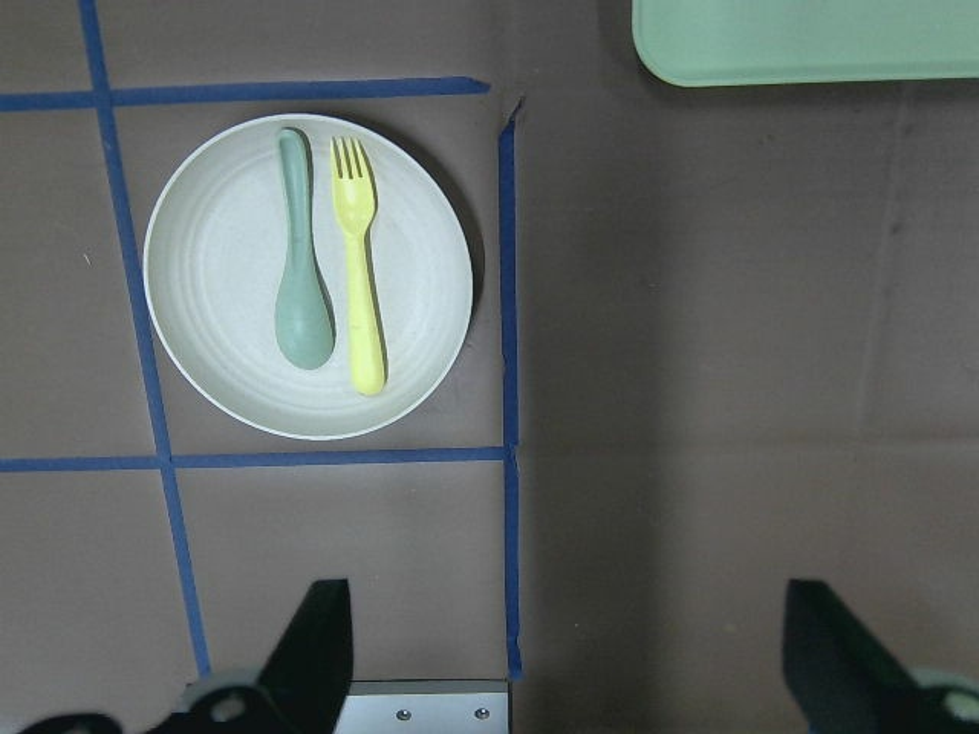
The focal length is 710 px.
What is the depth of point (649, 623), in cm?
53.8
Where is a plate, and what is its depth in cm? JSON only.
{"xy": [216, 236], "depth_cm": 44.3}
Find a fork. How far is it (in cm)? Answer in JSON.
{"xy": [355, 199], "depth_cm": 42.7}
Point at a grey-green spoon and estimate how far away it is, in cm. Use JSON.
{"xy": [303, 324], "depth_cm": 45.2}
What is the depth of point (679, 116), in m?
0.425
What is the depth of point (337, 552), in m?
0.517
